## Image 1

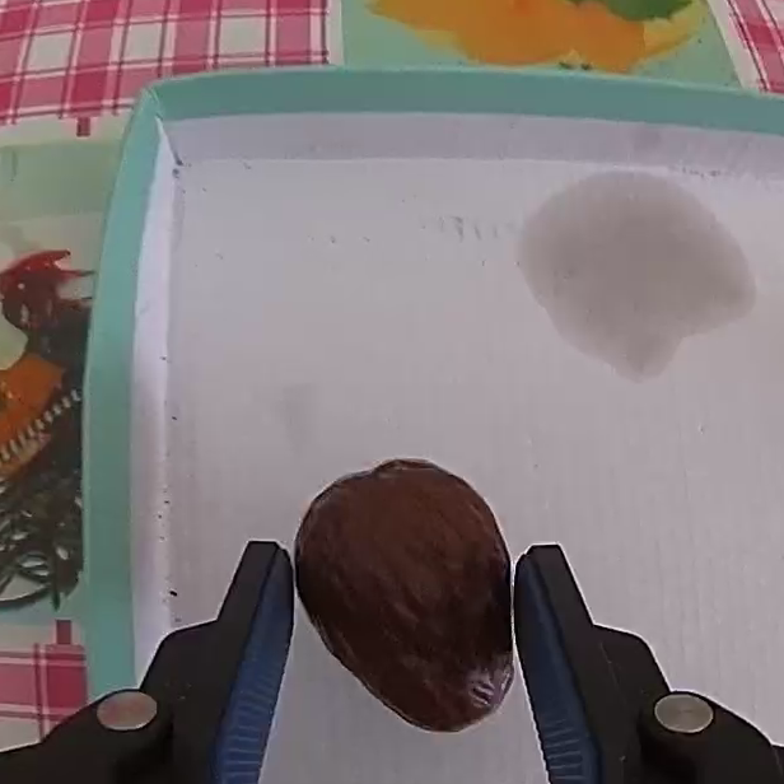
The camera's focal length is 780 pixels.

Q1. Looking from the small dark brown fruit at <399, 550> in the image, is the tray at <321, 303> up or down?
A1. up

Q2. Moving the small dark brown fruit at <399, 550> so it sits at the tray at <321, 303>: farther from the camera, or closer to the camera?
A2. farther

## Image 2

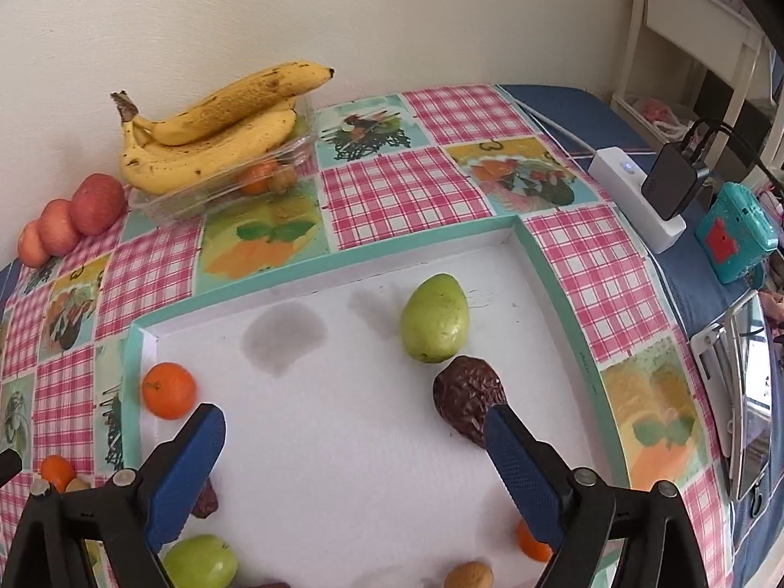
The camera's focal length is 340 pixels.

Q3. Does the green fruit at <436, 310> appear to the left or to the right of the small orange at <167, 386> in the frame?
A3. right

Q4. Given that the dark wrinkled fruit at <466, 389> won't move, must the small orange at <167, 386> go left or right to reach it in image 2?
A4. right

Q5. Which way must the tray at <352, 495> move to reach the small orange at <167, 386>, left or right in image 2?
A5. left

